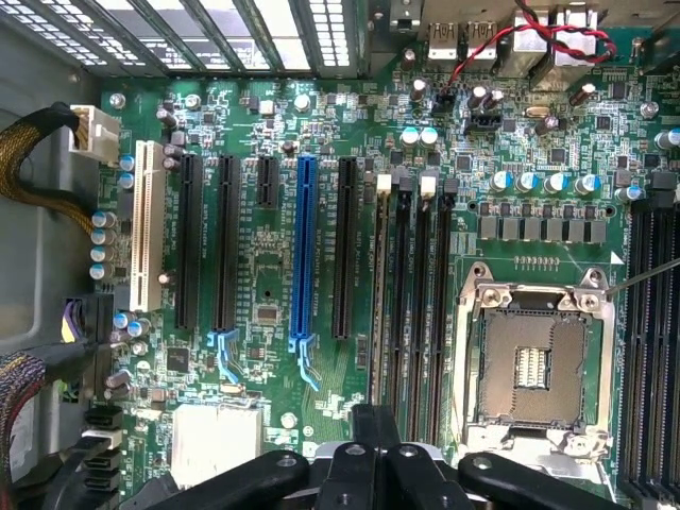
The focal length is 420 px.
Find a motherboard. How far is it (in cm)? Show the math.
Pixel: (397, 239)
Edges: (92, 270), (628, 273)
Span in pixels = sqrt((628 - 92)^2 + (273 - 270)^2) = 536 px
True span ≈ 27.2 cm
Distance from the camera = focal length * true span / span in pixels = 420 * 27.2 / 536 = 21.3 cm
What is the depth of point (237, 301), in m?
0.221
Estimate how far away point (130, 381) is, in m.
0.225
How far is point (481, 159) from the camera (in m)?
0.210
